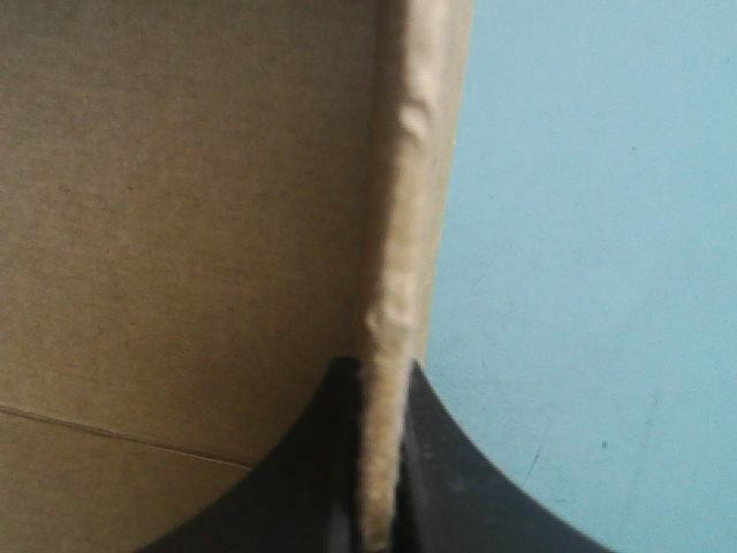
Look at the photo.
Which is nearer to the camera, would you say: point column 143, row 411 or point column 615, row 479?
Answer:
point column 143, row 411
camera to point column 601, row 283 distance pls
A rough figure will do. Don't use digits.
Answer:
three hundred thirteen millimetres
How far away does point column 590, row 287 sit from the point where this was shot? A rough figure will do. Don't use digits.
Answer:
three hundred thirteen millimetres
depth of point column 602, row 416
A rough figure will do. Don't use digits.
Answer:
three hundred four millimetres
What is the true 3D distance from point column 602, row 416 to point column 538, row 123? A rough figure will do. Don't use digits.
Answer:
one hundred sixty-four millimetres
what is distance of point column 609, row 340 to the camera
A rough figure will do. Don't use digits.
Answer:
three hundred nine millimetres
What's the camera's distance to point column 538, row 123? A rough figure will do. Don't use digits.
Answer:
three hundred twenty-six millimetres
